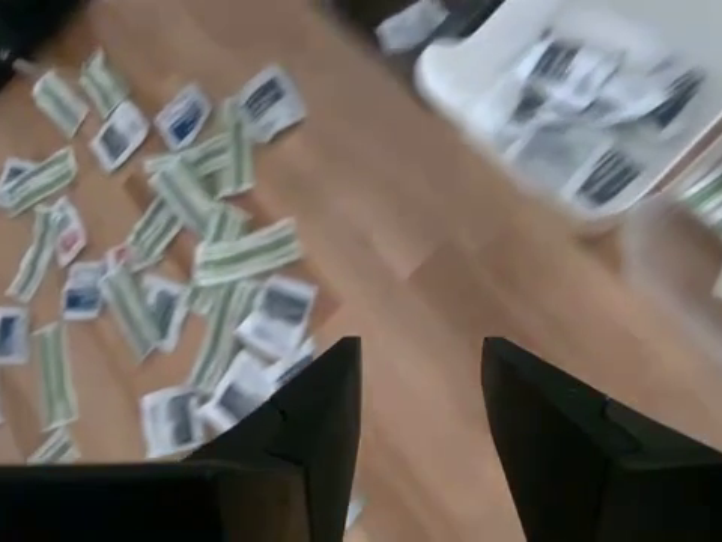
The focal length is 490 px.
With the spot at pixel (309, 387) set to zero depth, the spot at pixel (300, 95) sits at 31 cm.
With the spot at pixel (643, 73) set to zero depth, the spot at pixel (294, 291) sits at 7 cm.
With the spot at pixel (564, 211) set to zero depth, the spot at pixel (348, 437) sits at -21 cm.
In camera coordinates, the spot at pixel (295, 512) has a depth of 5 cm.
